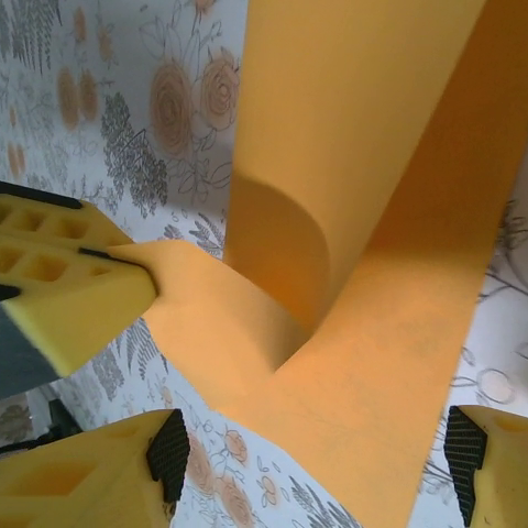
how much do we shift the wrist sideways to center the fingers on the paper at [397, 330]
[centimeters]
=> right: 2.4
